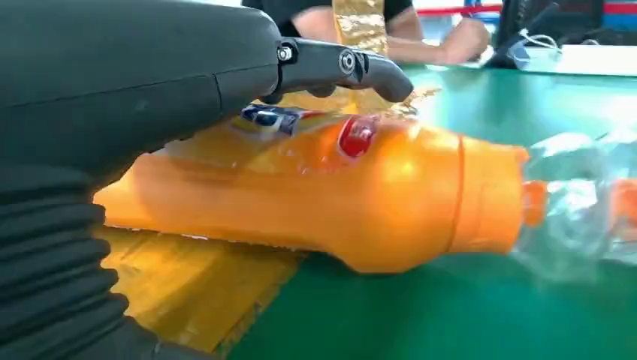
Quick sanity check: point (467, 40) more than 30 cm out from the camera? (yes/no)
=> yes
